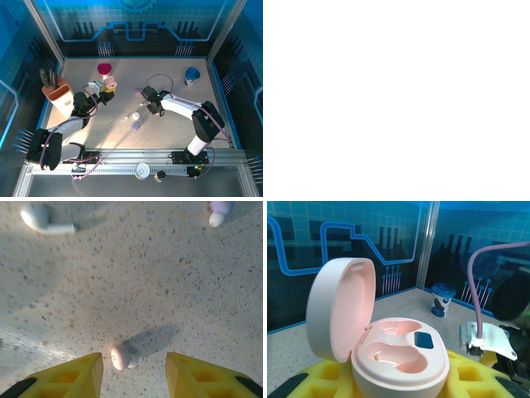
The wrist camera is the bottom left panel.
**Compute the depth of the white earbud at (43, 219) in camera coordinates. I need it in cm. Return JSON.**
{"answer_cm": 10.3}

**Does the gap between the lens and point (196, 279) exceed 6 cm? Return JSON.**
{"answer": true}

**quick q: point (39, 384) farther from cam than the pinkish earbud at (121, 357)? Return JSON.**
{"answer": false}

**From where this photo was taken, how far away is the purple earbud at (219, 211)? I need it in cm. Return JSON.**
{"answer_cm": 13.8}

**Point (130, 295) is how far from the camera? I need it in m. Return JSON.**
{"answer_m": 0.138}

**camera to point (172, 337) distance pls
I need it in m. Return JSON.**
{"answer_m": 0.158}

